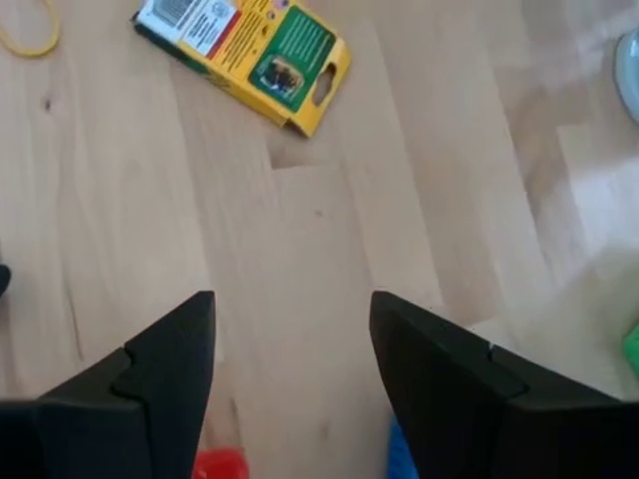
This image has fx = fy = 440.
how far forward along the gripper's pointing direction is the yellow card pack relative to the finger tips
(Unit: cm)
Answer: 17.1cm
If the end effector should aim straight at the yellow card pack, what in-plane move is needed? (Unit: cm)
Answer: left: 1.2cm, up: 7.2cm
